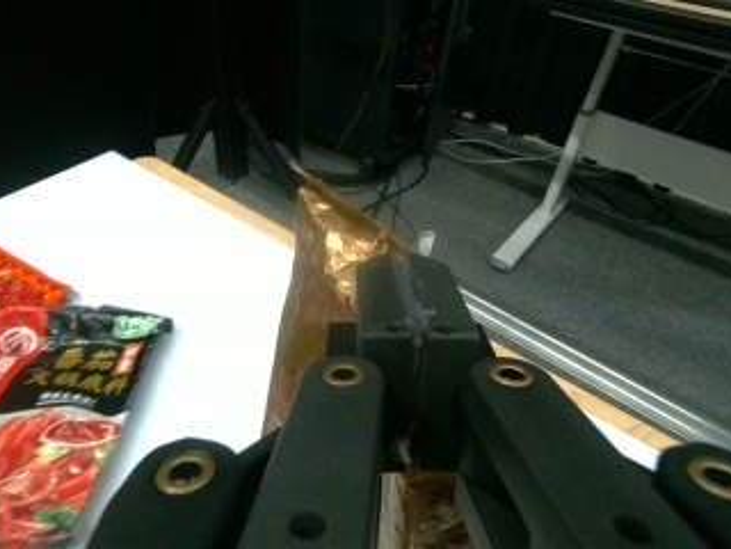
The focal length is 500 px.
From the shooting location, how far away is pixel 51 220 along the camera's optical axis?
1.800ft

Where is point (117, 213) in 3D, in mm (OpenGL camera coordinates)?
(-290, 71, -569)

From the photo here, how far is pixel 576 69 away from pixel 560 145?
313mm

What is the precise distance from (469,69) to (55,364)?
2.104 metres

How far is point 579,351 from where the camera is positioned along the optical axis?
1.347m

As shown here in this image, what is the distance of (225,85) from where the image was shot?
1532 mm

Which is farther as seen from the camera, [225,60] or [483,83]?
[483,83]

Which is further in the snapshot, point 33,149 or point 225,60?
point 225,60

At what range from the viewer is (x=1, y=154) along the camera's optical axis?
3.623 feet

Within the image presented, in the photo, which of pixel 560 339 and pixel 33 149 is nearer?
pixel 33 149

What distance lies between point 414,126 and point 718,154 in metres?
0.945

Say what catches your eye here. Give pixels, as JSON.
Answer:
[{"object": "packet", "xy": [323, 275]}]

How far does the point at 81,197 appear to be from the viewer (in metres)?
0.584

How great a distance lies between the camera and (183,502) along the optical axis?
0.053 m

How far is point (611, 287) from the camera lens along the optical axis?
1.548 meters

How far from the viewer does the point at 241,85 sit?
5.156 ft

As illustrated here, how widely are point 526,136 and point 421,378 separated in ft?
7.479

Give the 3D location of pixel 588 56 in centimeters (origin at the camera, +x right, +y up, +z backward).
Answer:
(82.1, 80.6, -185.1)
